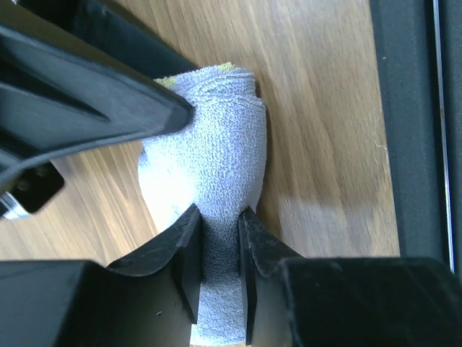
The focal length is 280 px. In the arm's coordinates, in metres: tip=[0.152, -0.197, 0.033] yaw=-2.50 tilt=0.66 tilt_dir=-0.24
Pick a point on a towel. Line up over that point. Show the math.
Towel: at (209, 164)
Spot straight below the gripper: (222, 208)
Error right in the image ≈ -0.002 m
Error up in the image ≈ 0.026 m
Image right, in the arm's axes = (cos(yaw), sin(yaw)) = (cos(-2.50), sin(-2.50)) = (-0.801, -0.598)
Image up, in the arm's axes = (-sin(yaw), cos(yaw)) = (0.598, -0.801)
Move = error right × image right + error up × image up = -0.002 × (-0.801, -0.598) + 0.026 × (0.598, -0.801) = (0.017, -0.020) m
Goal = tip + move = (0.152, -0.197) + (0.017, -0.020) = (0.169, -0.217) m
Distance to move = √(0.017² + (-0.020)²) = 0.026 m
Lined up already (within 0.02 m)? 0.026 ≥ 0.02, so no
